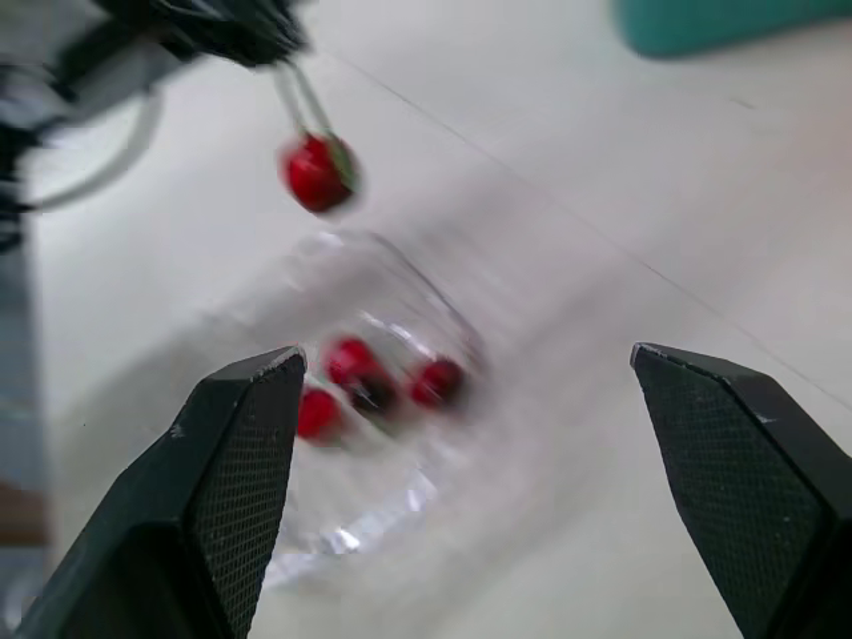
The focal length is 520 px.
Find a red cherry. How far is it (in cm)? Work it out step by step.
Location: (439, 380)
Edges: (425, 406), (448, 360)
Span in pixels = √((448 − 425)² + (406 − 360)²) = 51 px
True span ≈ 2.9 cm
Distance = focal length × true span / span in pixels = 520 × 2.9 / 51 = 29.6 cm
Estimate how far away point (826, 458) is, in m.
0.061
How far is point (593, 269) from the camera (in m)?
0.332
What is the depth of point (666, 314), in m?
0.297
